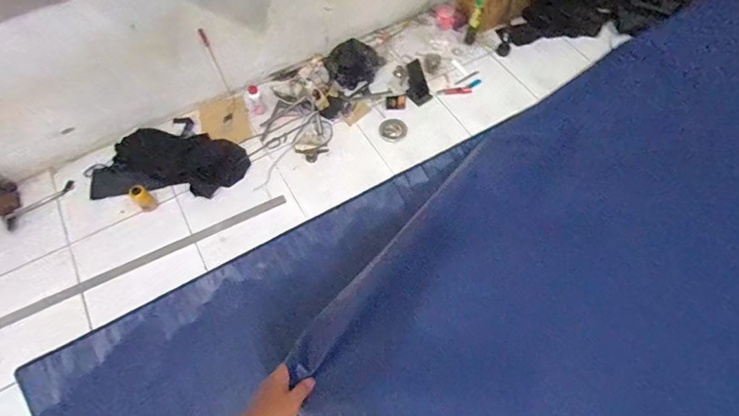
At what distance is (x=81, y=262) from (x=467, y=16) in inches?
77.95

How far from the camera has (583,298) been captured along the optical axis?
3.401 ft

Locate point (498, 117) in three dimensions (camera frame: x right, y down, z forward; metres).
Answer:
(0.571, -0.401, 1.771)

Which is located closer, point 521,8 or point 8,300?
point 8,300

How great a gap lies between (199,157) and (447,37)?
1292mm

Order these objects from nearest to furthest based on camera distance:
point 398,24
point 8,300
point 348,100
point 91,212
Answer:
1. point 8,300
2. point 91,212
3. point 348,100
4. point 398,24

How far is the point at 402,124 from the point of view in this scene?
1785 mm

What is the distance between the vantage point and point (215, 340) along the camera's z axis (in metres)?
1.37

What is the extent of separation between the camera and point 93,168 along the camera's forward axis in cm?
157.0

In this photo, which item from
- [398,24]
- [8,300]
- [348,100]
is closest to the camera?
[8,300]

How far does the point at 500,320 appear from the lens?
97.9cm

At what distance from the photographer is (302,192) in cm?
160.9

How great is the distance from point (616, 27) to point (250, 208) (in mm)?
1990

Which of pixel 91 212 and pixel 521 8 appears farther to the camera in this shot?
pixel 521 8

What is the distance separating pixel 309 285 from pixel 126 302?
622 mm

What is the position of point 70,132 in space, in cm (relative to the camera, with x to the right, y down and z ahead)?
(-111.4, -28.3, 151.6)

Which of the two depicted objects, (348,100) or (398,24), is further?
(398,24)

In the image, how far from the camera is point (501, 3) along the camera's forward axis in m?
1.89

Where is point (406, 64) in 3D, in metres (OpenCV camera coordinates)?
(0.171, -0.664, 1.851)

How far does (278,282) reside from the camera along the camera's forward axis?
143.5 cm

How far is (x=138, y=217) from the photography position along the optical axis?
59.46 inches

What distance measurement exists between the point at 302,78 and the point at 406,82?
0.48 meters

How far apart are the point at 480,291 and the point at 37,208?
1.56m
